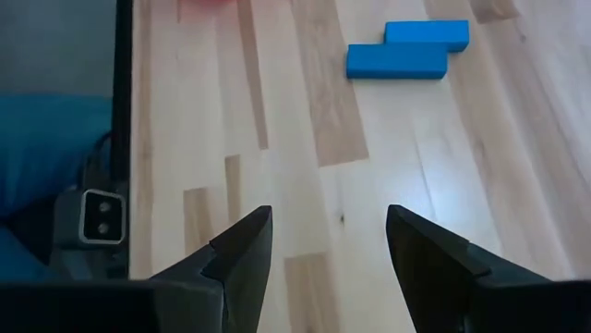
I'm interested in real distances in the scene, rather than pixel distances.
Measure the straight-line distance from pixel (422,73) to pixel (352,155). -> 9.9 cm.
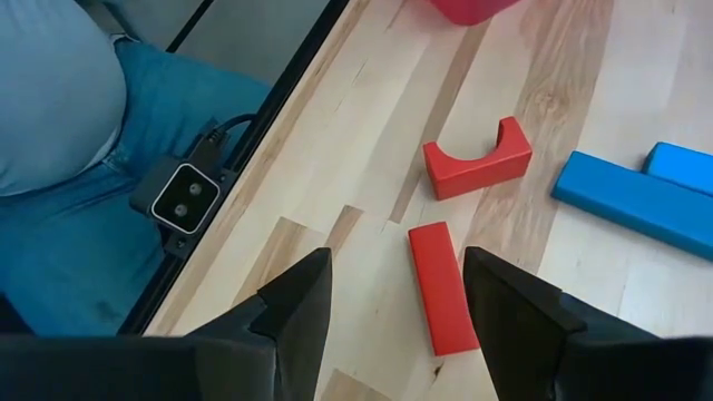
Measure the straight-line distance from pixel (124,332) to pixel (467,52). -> 34.2 cm.
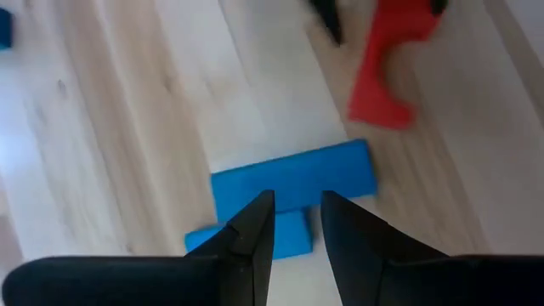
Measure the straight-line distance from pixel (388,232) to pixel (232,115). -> 12.7 cm.
